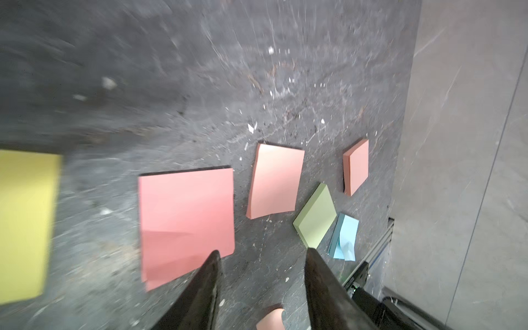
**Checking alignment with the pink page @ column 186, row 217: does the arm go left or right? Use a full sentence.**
Compared with the jaws, the pink page @ column 186, row 217 is off to the left.

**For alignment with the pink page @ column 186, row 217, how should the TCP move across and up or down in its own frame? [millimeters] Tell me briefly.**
Move the gripper 64 millimeters left and 22 millimeters down.

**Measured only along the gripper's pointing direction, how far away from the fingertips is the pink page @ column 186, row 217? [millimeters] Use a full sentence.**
The forward distance from the fingertips along the gripper's pointing direction to the pink page @ column 186, row 217 is 53 millimeters.

